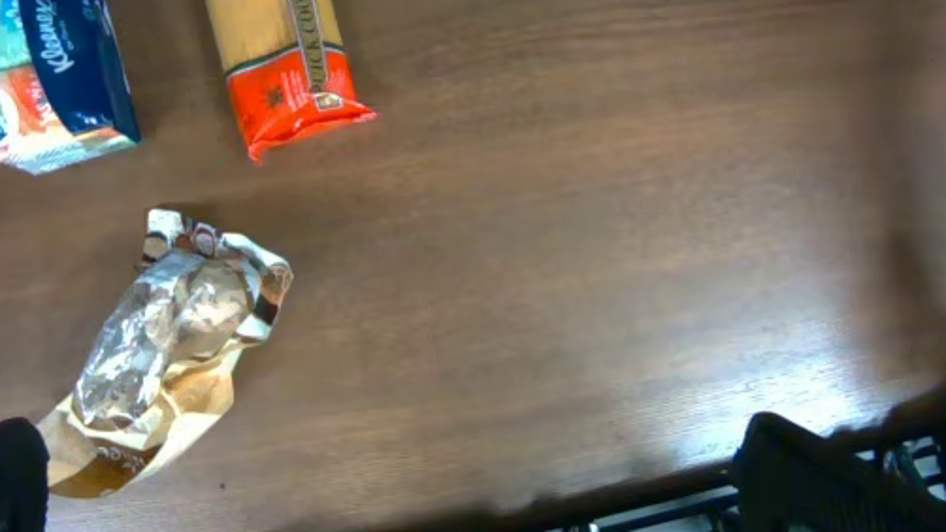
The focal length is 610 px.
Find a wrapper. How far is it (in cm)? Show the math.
Location: (198, 304)
Edges: (92, 496), (230, 234)
Size in the image = √((230 - 92)² + (496 - 234)²) = 296 px
True size ≈ 18.0 cm
Distance from the camera = focal length · true size / size in the image = 610 · 18.0 / 296 = 37.1 cm
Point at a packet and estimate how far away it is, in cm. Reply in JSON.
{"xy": [57, 112], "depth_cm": 35.7}
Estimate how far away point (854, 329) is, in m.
0.45
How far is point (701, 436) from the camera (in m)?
0.44
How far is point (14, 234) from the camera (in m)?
0.41
